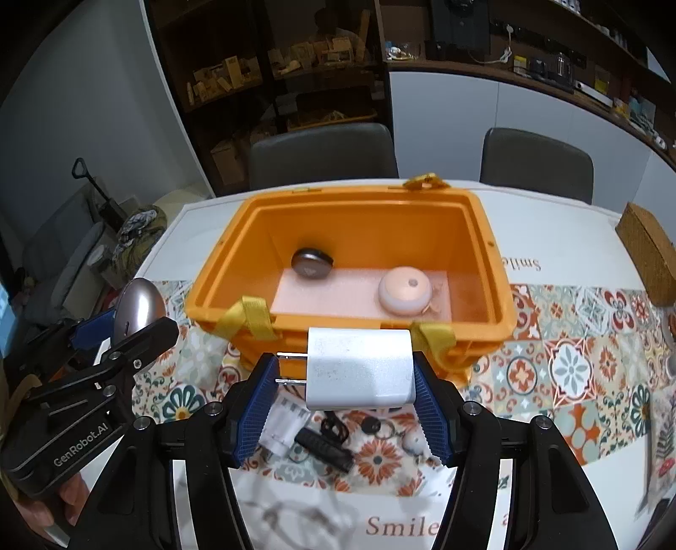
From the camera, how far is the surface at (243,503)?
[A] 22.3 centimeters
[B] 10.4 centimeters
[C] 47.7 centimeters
A

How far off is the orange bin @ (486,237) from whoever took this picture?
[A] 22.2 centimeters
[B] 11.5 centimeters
A

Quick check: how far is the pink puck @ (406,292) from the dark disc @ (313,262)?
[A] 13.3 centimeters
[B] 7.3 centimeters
A

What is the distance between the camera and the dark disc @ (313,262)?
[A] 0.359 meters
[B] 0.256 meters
A

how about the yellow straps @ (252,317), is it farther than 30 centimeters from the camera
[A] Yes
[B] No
B

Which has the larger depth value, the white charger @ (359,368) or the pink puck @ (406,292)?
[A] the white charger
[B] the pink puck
B

